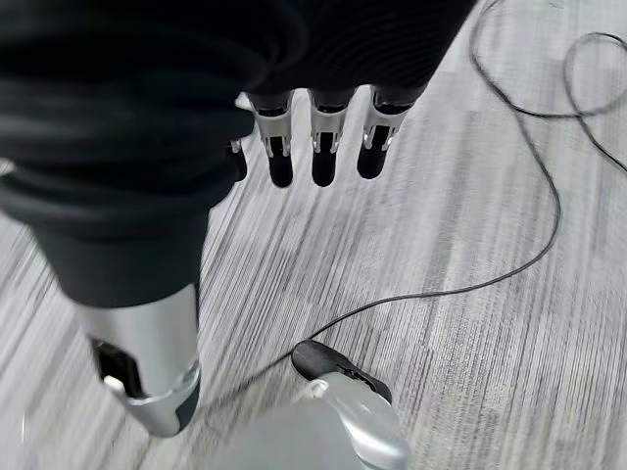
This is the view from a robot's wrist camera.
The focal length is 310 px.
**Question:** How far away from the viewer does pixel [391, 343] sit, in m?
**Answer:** Looks like 0.593 m.

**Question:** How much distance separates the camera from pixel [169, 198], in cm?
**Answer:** Looks like 6.2 cm.

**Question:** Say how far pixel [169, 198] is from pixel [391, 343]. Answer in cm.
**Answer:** Close to 60.0 cm.

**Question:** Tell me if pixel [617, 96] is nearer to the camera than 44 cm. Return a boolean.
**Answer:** False

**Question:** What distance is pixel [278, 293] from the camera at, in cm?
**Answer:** Approximately 66.5 cm.

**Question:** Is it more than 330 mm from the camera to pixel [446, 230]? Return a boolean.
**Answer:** True

